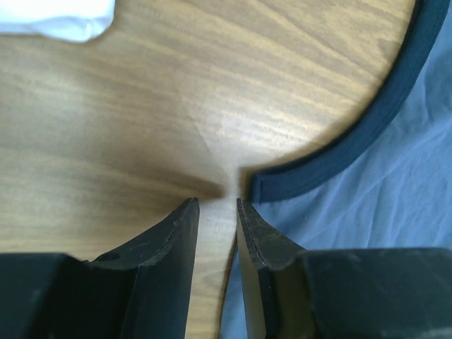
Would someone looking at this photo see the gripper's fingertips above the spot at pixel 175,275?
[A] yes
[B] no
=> [A]
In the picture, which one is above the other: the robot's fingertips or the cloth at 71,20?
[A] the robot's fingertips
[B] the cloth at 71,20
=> [B]
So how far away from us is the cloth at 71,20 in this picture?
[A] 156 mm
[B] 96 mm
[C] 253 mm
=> [B]
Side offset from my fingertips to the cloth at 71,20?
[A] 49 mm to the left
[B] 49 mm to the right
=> [A]
